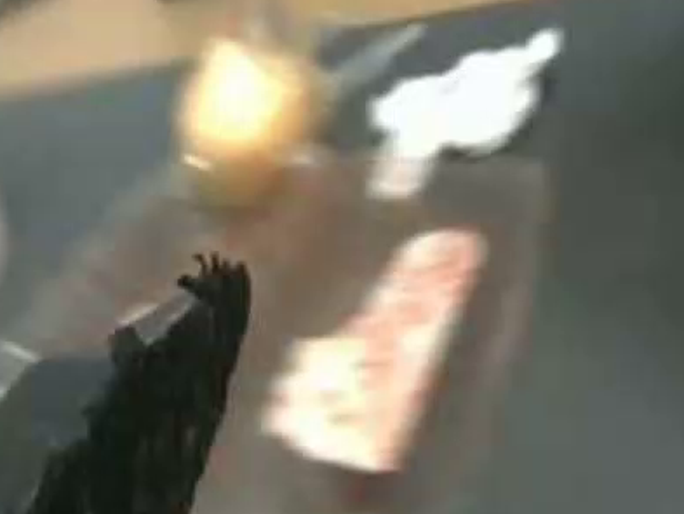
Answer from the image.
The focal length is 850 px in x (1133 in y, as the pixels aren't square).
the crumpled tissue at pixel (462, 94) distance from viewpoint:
443 millimeters
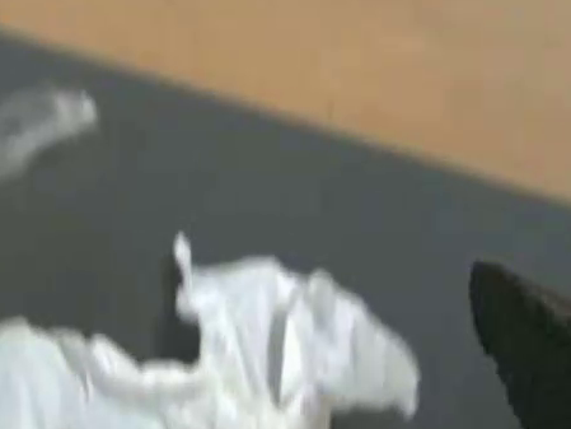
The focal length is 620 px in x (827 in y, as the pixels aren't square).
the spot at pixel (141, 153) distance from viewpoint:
237 millimeters
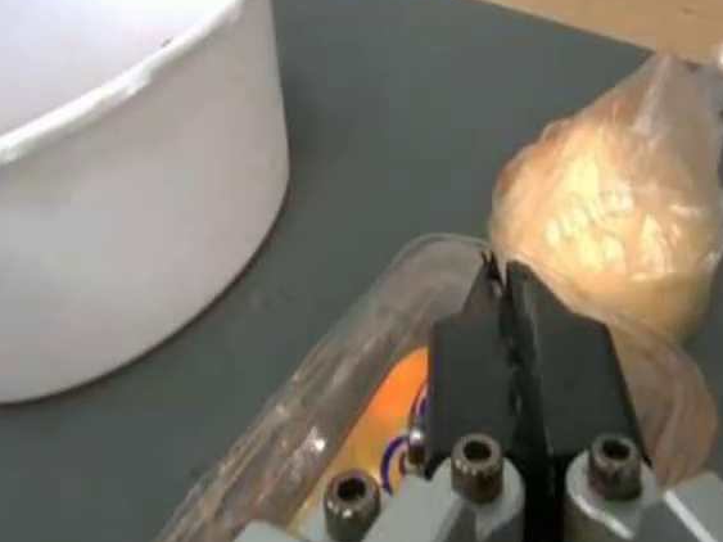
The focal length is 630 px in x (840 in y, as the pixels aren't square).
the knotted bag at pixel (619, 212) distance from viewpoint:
192 millimeters
